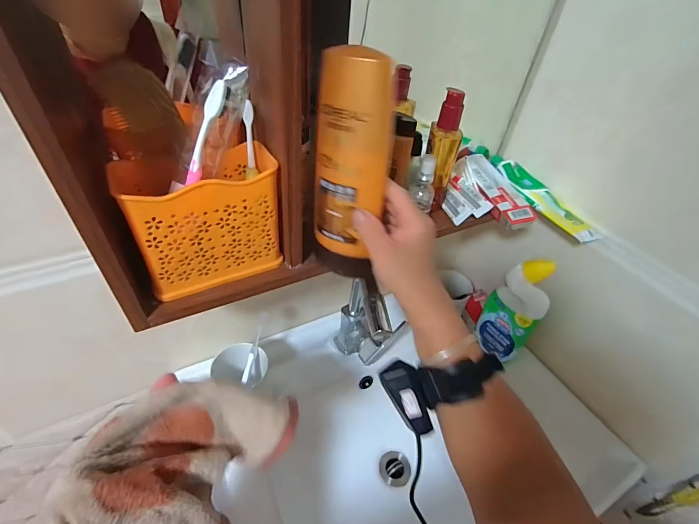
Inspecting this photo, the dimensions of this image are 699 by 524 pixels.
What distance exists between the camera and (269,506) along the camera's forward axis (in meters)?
0.47

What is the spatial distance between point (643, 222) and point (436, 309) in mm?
317

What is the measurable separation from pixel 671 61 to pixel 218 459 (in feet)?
2.01

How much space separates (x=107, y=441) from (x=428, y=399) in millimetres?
253

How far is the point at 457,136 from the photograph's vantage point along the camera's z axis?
0.45m

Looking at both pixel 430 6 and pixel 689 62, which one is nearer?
pixel 689 62

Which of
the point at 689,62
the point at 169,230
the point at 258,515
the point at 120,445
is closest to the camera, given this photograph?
the point at 120,445

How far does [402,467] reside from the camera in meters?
0.64

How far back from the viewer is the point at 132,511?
0.23m

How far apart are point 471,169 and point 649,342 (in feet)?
1.14

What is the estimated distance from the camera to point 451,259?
77.1 centimetres

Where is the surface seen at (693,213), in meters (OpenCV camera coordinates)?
(0.381, -0.054, 0.389)

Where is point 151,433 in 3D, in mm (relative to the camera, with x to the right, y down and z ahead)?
(-147, 128, 261)

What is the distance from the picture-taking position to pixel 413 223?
32.1 centimetres

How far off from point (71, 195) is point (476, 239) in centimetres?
64.2

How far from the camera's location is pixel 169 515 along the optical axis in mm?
249

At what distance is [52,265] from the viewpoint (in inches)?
16.17

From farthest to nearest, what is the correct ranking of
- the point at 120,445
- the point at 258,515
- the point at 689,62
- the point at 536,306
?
the point at 536,306
the point at 258,515
the point at 689,62
the point at 120,445

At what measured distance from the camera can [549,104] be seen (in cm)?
50.9

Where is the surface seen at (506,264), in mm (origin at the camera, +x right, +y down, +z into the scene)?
(289, 4, 647)

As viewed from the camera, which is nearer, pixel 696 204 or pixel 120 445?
pixel 120 445

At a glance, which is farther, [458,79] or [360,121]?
[458,79]

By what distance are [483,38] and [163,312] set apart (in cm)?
61.9
